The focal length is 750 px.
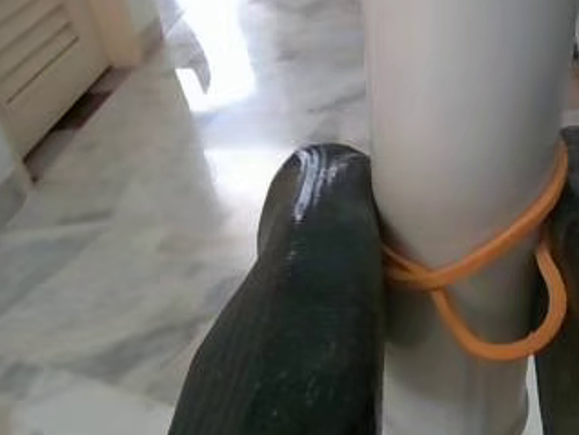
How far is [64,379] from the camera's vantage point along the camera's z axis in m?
1.249

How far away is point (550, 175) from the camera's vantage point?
7.5 centimetres

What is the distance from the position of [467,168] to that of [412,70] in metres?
0.011

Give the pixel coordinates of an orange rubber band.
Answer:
(496, 246)

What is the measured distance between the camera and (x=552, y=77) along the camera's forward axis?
6.9 centimetres

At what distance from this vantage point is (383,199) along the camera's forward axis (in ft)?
0.254

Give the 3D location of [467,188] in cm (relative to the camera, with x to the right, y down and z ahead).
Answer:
(1.7, -0.3, 7.1)

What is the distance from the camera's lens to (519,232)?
74 mm

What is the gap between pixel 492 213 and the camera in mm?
72

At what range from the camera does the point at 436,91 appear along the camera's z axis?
6.7 centimetres

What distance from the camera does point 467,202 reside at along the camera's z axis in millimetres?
71

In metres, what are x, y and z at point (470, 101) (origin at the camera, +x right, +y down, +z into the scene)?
(0.017, -0.011, 0.067)
